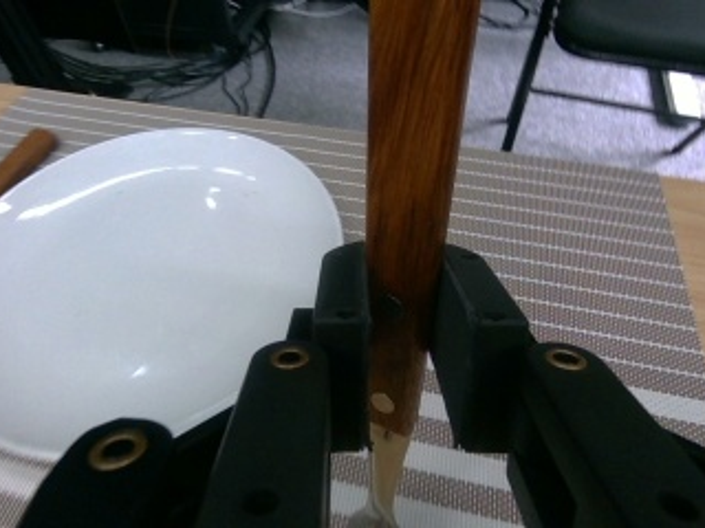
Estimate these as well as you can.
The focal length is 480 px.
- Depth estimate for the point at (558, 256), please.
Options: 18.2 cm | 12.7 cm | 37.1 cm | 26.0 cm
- 26.0 cm
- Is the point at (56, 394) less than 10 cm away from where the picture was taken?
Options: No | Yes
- No
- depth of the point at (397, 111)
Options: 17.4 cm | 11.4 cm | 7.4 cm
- 7.4 cm
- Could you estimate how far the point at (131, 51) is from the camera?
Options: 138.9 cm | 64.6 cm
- 138.9 cm
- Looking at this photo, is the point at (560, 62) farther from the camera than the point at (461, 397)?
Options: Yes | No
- Yes
